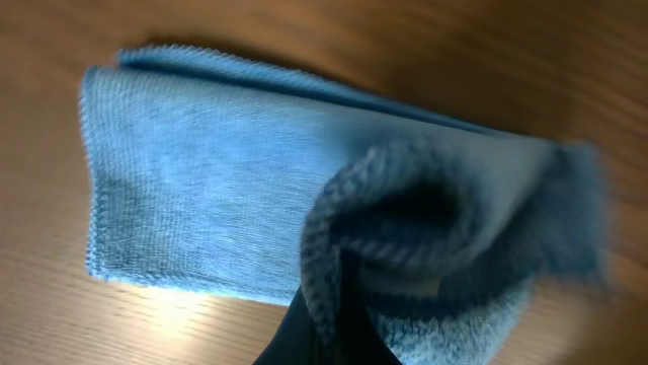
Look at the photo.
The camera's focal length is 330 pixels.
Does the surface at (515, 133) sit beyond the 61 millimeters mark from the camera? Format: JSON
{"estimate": true}

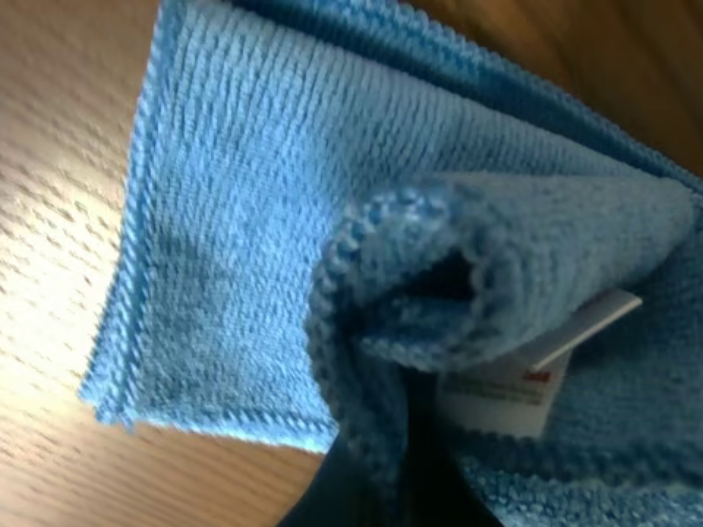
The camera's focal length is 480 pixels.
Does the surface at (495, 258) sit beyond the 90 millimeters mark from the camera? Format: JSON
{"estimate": false}

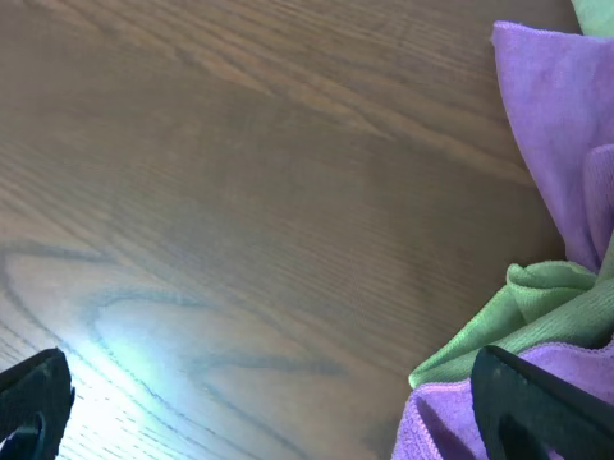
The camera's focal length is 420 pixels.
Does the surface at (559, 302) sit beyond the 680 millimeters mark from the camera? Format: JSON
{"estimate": false}

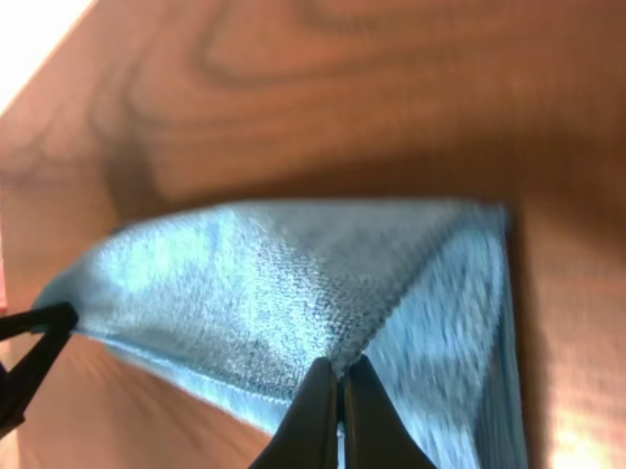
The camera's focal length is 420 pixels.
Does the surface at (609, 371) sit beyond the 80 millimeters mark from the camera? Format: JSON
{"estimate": true}

